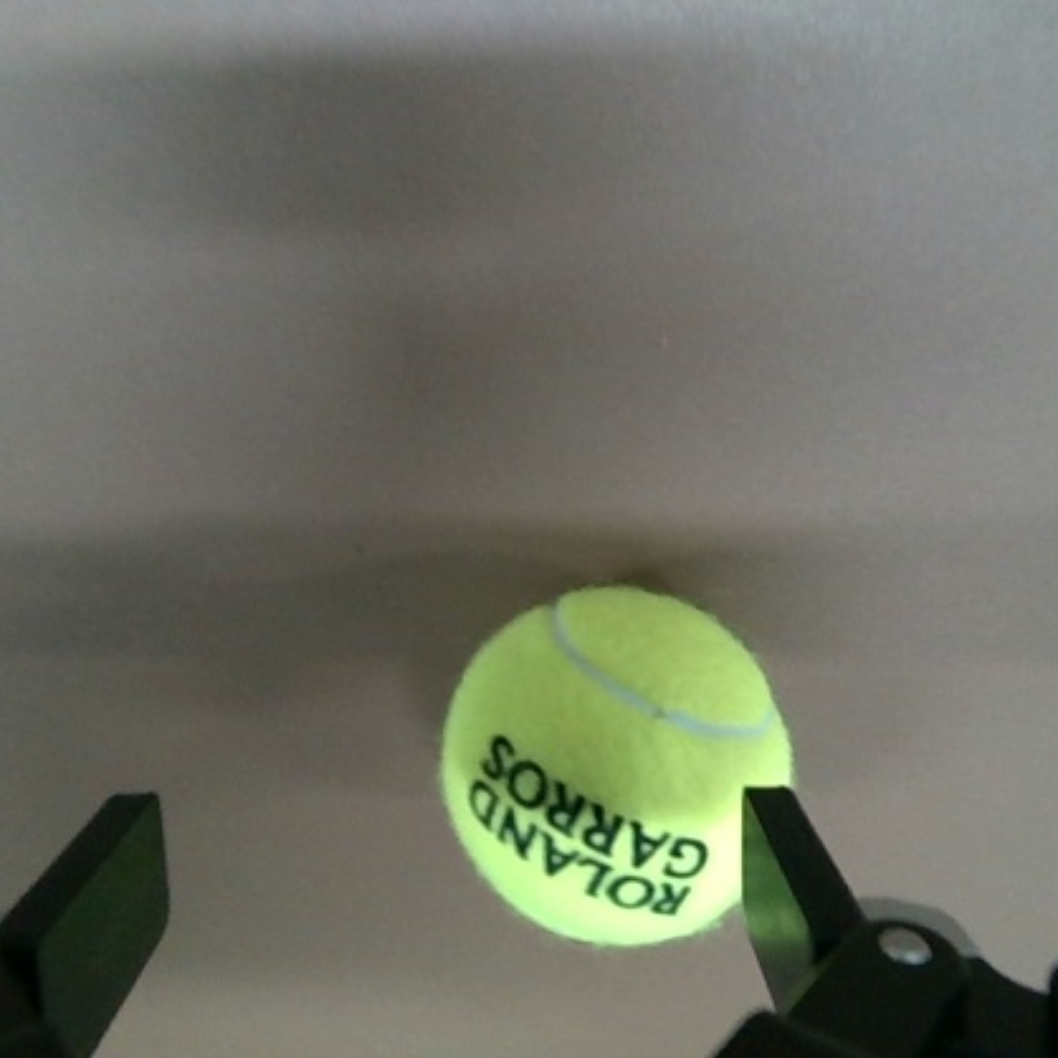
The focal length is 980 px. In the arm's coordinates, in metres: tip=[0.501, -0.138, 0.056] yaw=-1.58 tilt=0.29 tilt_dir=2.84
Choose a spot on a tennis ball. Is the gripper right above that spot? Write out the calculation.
Tennis ball: at (611, 722)
Where the gripper would land: (468, 737)
Error right in the picture ≈ 0.027 m
Error up in the picture ≈ 0.007 m
Picture right, in the arm's axes = (cos(yaw), sin(yaw)) = (cos(-1.58), sin(-1.58)) = (-0.009, -1.000)
Picture up, in the arm's axes = (-sin(yaw), cos(yaw)) = (1.000, -0.009)
Move = error right · picture right + error up · picture up = 0.027 · (-0.009, -1.000) + 0.007 · (1.000, -0.009) = (0.007, -0.027) m
Target = tip + move = (0.501, -0.138) + (0.007, -0.027) = (0.508, -0.165) m
Distance to move = √(0.007² + (-0.027)²) = 0.028 m
Lined up (within 0.02 m)? 0.028 ≥ 0.02, so no
